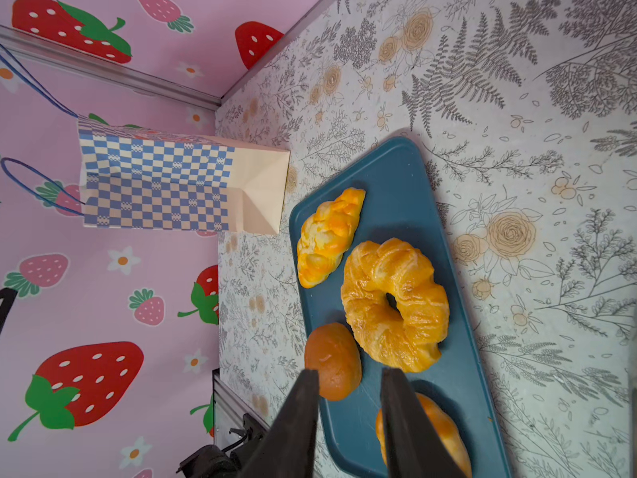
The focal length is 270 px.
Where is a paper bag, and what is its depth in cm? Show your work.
Location: (158, 180)
Endpoints: (171, 228), (184, 135)
Apparent span = √((184 − 171)² + (228 − 135)²) = 94 px
Actual span ≈ 13.0 cm
Depth = focal length × actual span ÷ apparent span = 270 × 13.0 ÷ 94 = 37.3 cm
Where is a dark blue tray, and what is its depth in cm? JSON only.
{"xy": [399, 213], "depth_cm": 32.9}
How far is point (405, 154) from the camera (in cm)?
32.3
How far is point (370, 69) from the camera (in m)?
0.367
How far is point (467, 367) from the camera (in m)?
0.270
